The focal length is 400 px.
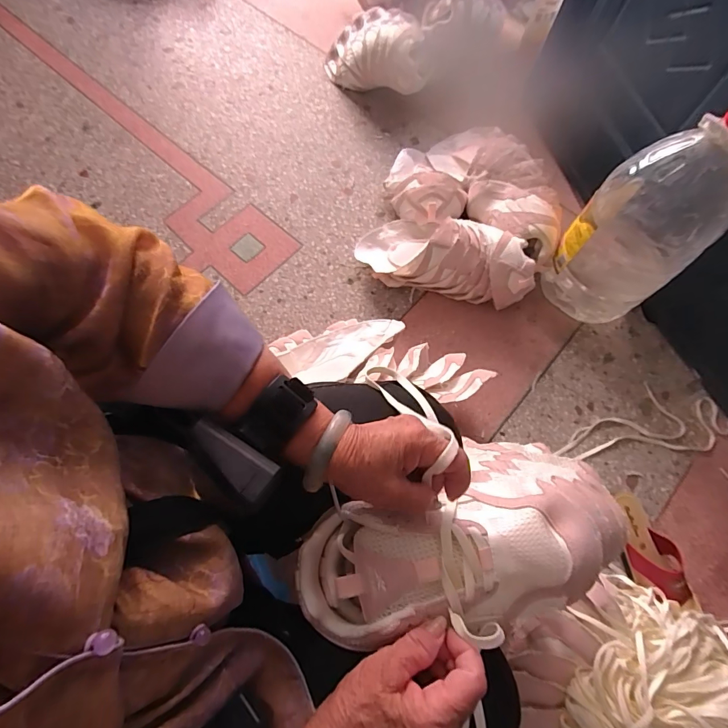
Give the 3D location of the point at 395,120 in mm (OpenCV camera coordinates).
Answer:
(85, -695, 1194)

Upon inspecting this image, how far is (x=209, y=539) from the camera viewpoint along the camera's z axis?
267 mm

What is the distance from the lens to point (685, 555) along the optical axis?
777 mm

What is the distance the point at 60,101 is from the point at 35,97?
0.081 m

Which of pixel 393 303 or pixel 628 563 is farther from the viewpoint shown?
pixel 393 303

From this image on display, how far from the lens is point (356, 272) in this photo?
939 millimetres

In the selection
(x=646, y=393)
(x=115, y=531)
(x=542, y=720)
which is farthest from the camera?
(x=646, y=393)

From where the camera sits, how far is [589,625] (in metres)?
0.571

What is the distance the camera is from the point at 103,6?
1.264 metres

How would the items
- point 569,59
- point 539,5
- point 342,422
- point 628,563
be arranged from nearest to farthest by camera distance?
point 342,422, point 628,563, point 569,59, point 539,5

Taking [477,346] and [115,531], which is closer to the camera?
[115,531]

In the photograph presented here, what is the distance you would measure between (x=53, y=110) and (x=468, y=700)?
5.034ft

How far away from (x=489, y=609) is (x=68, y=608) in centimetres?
28.3

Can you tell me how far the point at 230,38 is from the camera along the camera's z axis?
122.3cm

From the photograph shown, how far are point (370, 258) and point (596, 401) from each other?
57.1 centimetres

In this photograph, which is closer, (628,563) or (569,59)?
(628,563)

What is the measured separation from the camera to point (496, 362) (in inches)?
35.19

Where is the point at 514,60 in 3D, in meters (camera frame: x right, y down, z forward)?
(0.405, -0.824, 1.156)

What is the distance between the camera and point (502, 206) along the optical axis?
0.895 metres

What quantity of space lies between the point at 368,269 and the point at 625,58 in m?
0.662

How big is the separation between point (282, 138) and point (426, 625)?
1.159 m

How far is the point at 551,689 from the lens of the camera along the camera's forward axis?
54.5cm

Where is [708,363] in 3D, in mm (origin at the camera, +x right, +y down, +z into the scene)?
(724, 2, 888)
